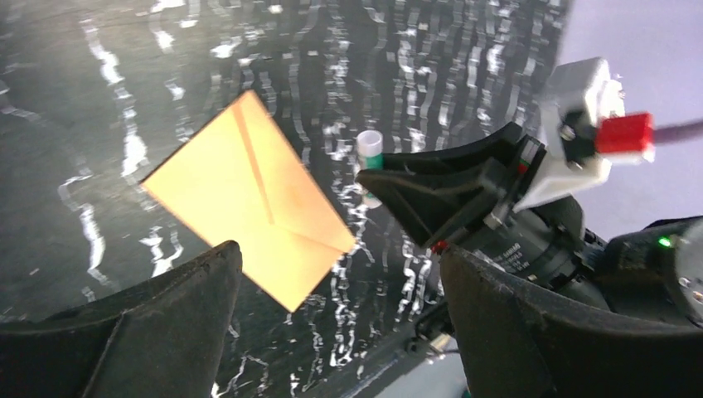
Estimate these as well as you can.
Question: camera to the spot at x=303, y=127 distance pls
(Unit: cm)
Answer: 33.5

Question: camera to the spot at x=242, y=128 distance pls
(Unit: cm)
Answer: 29.3

Question: camera to the spot at x=634, y=190 distance pls
(Unit: cm)
Answer: 65.1

Question: camera to the spot at x=268, y=317 distance pls
(Unit: cm)
Answer: 38.4

Question: camera to the spot at x=322, y=178 distance pls
(Unit: cm)
Answer: 37.3

